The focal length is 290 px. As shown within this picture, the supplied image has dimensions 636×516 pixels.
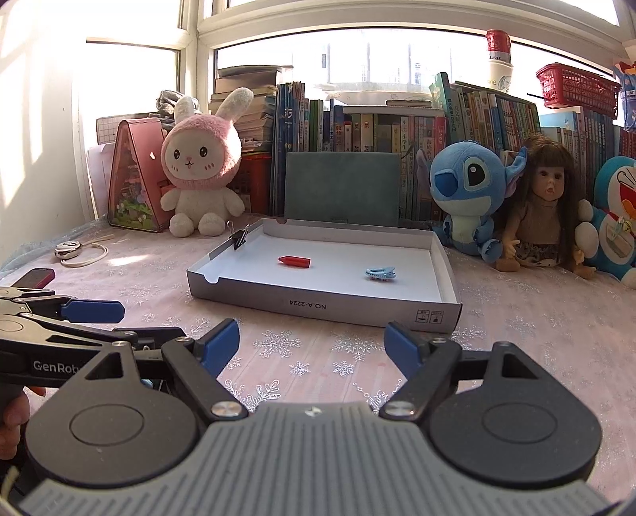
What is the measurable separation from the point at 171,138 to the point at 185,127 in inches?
1.43

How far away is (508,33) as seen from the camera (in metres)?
0.470

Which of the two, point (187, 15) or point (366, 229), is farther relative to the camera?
point (187, 15)

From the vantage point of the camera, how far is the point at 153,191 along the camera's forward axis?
552 millimetres

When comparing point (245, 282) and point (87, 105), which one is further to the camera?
point (87, 105)

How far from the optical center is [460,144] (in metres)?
0.415

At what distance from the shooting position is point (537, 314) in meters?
0.285

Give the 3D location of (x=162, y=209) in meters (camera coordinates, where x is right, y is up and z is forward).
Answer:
(-0.324, 0.091, 0.570)

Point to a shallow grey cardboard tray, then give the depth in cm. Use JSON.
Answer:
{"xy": [318, 304], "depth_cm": 29.0}

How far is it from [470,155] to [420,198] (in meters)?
0.190

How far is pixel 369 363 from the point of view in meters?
0.241

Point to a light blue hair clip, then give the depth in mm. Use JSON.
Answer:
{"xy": [381, 273], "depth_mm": 367}

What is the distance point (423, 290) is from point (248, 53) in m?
0.885

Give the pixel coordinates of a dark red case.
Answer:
[33, 277]

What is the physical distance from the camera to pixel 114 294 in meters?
0.330

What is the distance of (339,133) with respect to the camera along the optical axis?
57.5cm

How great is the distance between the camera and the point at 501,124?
0.490 meters

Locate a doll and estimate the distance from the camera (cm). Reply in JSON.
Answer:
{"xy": [545, 206], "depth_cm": 38.5}

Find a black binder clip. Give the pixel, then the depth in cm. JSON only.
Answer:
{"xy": [238, 237], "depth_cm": 43.4}

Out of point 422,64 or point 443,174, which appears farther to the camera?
point 422,64

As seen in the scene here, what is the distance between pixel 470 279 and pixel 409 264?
0.092m

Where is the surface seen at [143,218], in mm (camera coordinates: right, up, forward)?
(-372, 75, 566)
